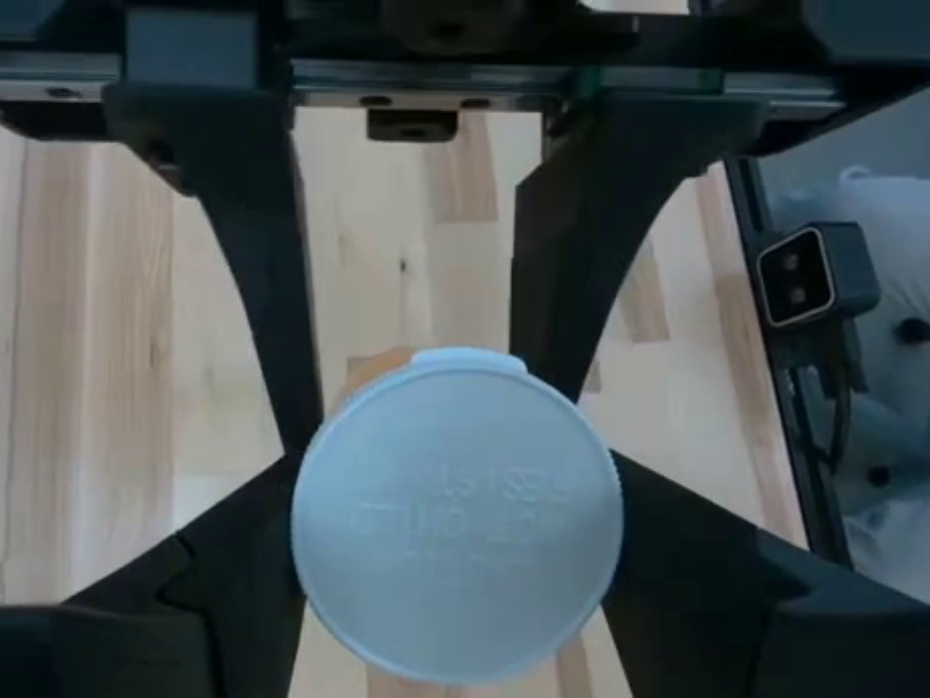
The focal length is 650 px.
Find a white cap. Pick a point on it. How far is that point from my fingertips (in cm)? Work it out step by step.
Where the fingertips would meet: at (441, 481), depth ≈ 11.0 cm
White cap: at (461, 509), depth ≈ 8.7 cm
Forward = object depth - fingertip depth = 8.7 - 11.0 = -2.3 cm
Right of the fingertips ≈ 0.1 cm
Down from the fingertips ≈ 0.0 cm
Straight-line distance = √(forward² + right² + down²) = √((-2.3)² + 0.1² + 0.0²) = 2.3 cm
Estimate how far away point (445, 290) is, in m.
0.352
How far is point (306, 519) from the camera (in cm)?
8.7
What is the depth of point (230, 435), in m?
0.323
